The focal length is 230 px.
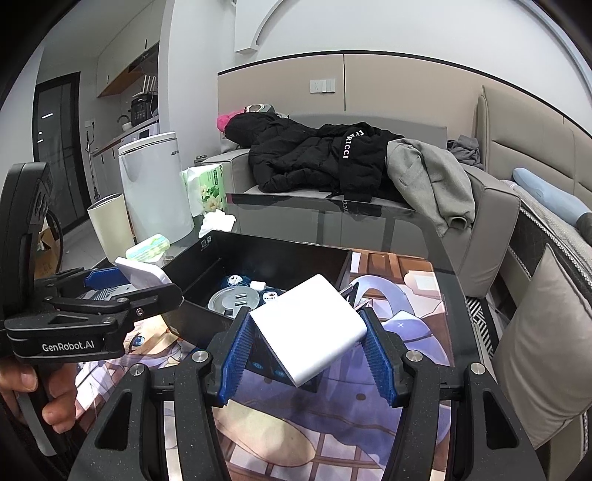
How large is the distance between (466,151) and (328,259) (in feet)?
3.995

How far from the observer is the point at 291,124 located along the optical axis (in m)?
1.105

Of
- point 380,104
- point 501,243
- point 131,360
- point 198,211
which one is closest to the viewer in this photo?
point 131,360

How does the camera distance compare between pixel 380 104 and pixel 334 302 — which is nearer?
pixel 334 302

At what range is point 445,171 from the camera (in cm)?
68.2

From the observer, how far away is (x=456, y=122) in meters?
0.995

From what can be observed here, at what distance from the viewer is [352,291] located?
19.2 centimetres

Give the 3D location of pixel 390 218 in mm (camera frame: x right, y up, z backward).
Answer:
(193, 89, -492)

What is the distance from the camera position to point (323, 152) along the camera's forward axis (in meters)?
0.899

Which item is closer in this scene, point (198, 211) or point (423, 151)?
point (198, 211)

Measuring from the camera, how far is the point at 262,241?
0.249 metres

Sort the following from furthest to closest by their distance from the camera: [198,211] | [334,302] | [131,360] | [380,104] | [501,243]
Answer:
[380,104] > [501,243] > [198,211] > [131,360] > [334,302]

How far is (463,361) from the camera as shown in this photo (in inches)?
6.99

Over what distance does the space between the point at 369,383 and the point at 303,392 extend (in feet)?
0.190

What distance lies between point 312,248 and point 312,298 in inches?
5.13

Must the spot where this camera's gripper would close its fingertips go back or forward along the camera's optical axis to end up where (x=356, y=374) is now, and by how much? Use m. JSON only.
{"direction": "forward", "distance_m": 0.053}

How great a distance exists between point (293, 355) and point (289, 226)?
38.0 cm

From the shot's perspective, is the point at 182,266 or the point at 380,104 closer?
the point at 182,266

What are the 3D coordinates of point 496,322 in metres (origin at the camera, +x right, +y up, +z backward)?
(0.805, -0.279, -0.680)

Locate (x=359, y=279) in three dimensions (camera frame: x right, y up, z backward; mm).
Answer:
(72, -31, -299)

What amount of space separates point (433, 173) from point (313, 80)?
42.13 inches

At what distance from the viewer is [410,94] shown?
102.8 centimetres

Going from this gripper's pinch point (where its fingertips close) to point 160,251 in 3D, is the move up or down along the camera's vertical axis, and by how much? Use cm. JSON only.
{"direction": "up", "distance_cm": 4.5}

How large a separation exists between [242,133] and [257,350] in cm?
117.2

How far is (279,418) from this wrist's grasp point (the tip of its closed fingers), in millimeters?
98

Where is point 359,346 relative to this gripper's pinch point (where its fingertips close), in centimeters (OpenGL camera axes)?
(5.1, -5.2, -7.9)

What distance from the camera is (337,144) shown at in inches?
34.64
